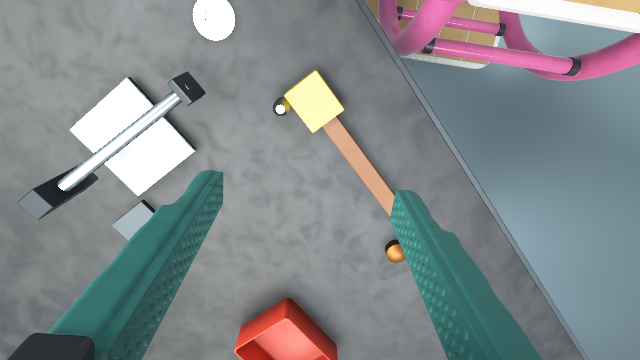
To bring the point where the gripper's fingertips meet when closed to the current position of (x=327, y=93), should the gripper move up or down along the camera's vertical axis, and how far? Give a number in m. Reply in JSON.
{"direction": "up", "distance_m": 0.124}

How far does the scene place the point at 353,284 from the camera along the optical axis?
614 millimetres

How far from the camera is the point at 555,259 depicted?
1674mm

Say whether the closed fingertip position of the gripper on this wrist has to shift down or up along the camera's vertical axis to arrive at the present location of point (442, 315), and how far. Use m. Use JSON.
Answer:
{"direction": "down", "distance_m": 0.032}

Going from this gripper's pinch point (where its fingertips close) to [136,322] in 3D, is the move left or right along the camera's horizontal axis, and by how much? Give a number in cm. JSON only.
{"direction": "left", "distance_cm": 3.7}

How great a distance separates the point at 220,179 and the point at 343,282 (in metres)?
0.497

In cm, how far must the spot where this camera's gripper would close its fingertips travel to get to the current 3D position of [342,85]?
35.3

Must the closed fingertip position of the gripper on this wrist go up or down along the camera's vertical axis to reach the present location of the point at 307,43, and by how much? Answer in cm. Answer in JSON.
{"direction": "up", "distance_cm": 19.1}

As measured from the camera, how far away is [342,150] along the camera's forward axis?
0.506m

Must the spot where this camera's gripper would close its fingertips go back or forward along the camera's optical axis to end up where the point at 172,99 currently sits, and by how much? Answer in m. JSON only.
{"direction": "forward", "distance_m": 0.251}

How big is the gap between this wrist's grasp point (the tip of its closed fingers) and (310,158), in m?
0.363

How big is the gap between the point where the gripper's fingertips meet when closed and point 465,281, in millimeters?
83

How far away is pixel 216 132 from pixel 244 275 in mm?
252

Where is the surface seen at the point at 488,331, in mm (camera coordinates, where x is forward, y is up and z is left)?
(87, -37, -42)

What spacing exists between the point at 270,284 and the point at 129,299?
55.2 centimetres

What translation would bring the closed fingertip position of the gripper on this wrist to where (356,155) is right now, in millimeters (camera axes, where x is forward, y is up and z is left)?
(341, 43, -58)

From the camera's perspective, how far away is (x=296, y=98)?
47.1 cm

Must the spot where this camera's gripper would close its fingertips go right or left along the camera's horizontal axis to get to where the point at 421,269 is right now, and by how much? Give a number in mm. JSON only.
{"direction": "right", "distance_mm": 41}

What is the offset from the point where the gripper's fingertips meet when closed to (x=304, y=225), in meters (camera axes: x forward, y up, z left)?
(0.402, -0.066, 0.020)

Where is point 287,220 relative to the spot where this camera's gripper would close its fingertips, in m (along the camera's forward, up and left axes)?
(0.399, -0.058, 0.047)
